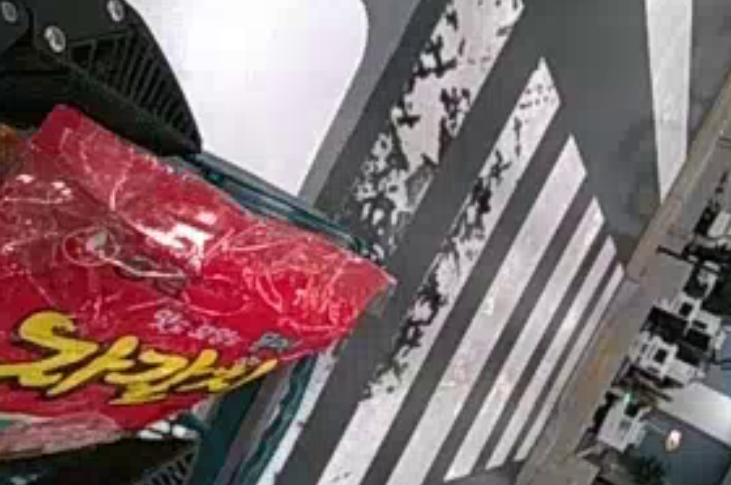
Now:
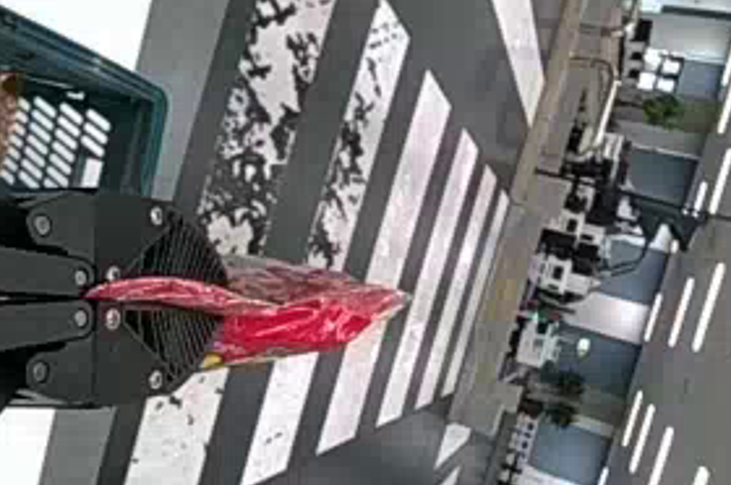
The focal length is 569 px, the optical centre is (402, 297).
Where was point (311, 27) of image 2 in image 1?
[468, 83]
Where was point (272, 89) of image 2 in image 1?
[417, 139]
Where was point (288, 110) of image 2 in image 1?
[427, 161]
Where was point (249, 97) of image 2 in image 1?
[393, 144]
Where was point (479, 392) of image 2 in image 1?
[551, 462]
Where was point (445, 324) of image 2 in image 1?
[533, 388]
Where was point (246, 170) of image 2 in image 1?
[374, 214]
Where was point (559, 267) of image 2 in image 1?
[663, 350]
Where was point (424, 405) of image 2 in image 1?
[494, 466]
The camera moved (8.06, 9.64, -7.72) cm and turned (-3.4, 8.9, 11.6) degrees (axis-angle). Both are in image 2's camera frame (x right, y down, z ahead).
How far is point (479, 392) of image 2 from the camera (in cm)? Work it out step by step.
In image 1: (551, 462)
Lens distortion: small
Corrected for the turn = (551, 462) rotated by (3.4, -8.9, -11.6) degrees = (484, 399)
Parallax in y = 399 - 392 = 7 px, too small to triangulate
Estimated depth ≈ 690.1 cm
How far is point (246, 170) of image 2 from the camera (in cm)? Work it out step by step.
In image 1: (374, 214)
Lens distortion: small
Corrected for the turn = (374, 214) rotated by (3.4, -8.9, -11.6) degrees = (263, 194)
Parallax in y = 194 - 170 = 24 px
Pixels from centre = 194 - 297 = -103 px
Depth = (focal length × move down - pixels from centre × move ahead) / parallax = (569 × 9.64 - (-103) × (-7.72)) / 24 = (5485.16 - 795.16) / 24 = 4690 / 24 = 195.4 cm
